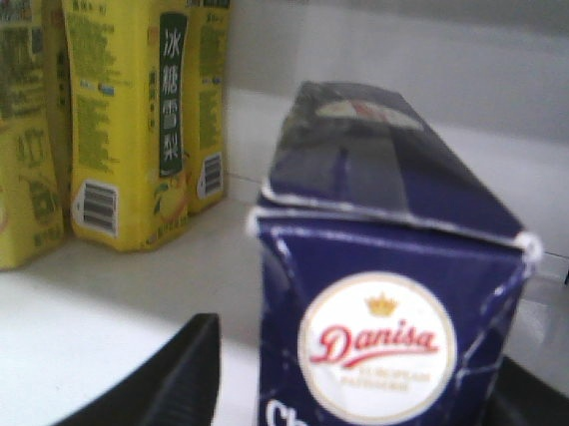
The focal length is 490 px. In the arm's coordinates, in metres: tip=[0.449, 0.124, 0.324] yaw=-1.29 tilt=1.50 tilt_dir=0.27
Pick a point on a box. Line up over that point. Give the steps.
Box: pixel (150, 130)
Where the gripper would land: (319, 346)
Gap right in the image ≈ -0.094 m
Gap up in the image ≈ 0.182 m
Image right, in the arm's axes = (cos(yaw), sin(yaw)) = (cos(-1.29), sin(-1.29)) = (0.277, -0.961)
Image up, in the arm's axes = (-sin(yaw), cos(yaw)) = (0.961, 0.277)
Move = gap right × image right + gap up × image up = -0.094 × (0.277, -0.961) + 0.182 × (0.961, 0.277) = (0.149, 0.141) m
New position = tip + move = (0.449, 0.124) + (0.149, 0.141) = (0.598, 0.265) m
Distance to move = √(0.149² + 0.141²) = 0.205 m
Lined up before the move (within 0.02 m)? 0.205 ≥ 0.02, so no
